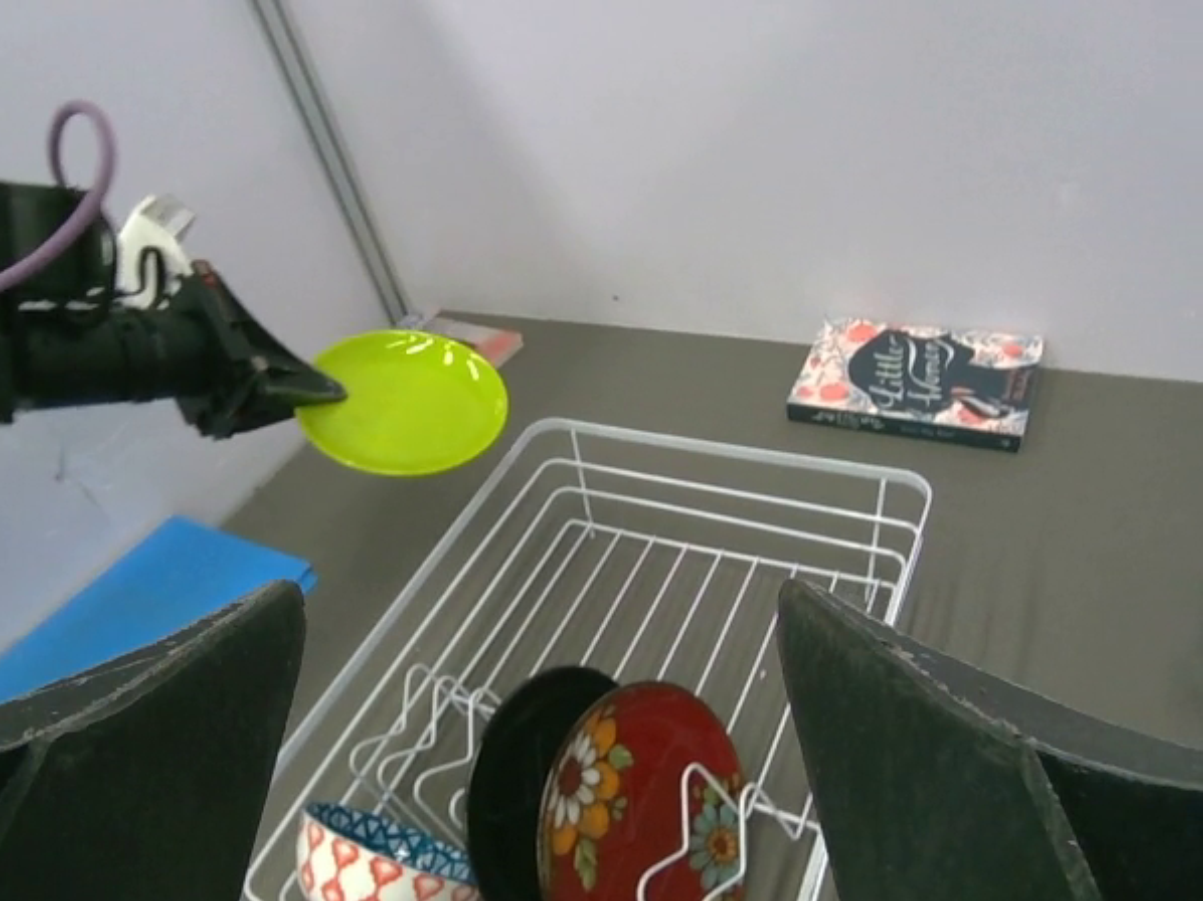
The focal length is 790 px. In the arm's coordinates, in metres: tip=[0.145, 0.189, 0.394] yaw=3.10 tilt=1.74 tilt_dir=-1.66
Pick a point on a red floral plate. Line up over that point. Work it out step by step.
Red floral plate: pixel (610, 805)
Going straight down, the gripper lands: below the picture
Offset right in the picture ≈ -0.034 m
Offset up in the picture ≈ 0.109 m
Picture right, in the arm's axes = (cos(yaw), sin(yaw)) = (cos(3.10), sin(3.10)) = (-0.999, 0.042)
Picture up, in the arm's axes = (-sin(yaw), cos(yaw)) = (-0.042, -0.999)
Move = offset right × picture right + offset up × picture up = -0.034 × (-0.999, 0.042) + 0.109 × (-0.042, -0.999) = (0.029, -0.110) m
New position = tip + move = (0.145, 0.189) + (0.029, -0.110) = (0.174, 0.079) m
Length of the move = √(0.029² + (-0.110)²) = 0.114 m
Lined up before moving (within 0.02 m)? 0.114 ≥ 0.02, so no
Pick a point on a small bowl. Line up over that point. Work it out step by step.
Small bowl: pixel (391, 889)
Going straight down, the gripper lands: below the picture
Offset right in the picture ≈ -0.144 m
Offset up in the picture ≈ 0.069 m
Picture right, in the arm's axes = (cos(yaw), sin(yaw)) = (cos(3.10), sin(3.10)) = (-0.999, 0.042)
Picture up, in the arm's axes = (-sin(yaw), cos(yaw)) = (-0.042, -0.999)
Move = offset right × picture right + offset up × picture up = -0.144 × (-0.999, 0.042) + 0.069 × (-0.042, -0.999) = (0.141, -0.075) m
New position = tip + move = (0.145, 0.189) + (0.141, -0.075) = (0.286, 0.114) m
Length of the move = √(0.141² + (-0.075)²) = 0.160 m
Lined up before moving (within 0.02 m)? 0.160 ≥ 0.02, so no
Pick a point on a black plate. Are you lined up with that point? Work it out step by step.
Black plate: pixel (534, 718)
Going straight down, the gripper lands: below the picture
Offset right in the picture ≈ -0.071 m
Offset up in the picture ≈ 0.154 m
Picture right, in the arm's axes = (cos(yaw), sin(yaw)) = (cos(3.10), sin(3.10)) = (-0.999, 0.042)
Picture up, in the arm's axes = (-sin(yaw), cos(yaw)) = (-0.042, -0.999)
Move = offset right × picture right + offset up × picture up = -0.071 × (-0.999, 0.042) + 0.154 × (-0.042, -0.999) = (0.064, -0.157) m
New position = tip + move = (0.145, 0.189) + (0.064, -0.157) = (0.209, 0.032) m
Length of the move = √(0.064² + (-0.157)²) = 0.170 m
Lined up (within 0.02 m)? 0.170 ≥ 0.02, so no
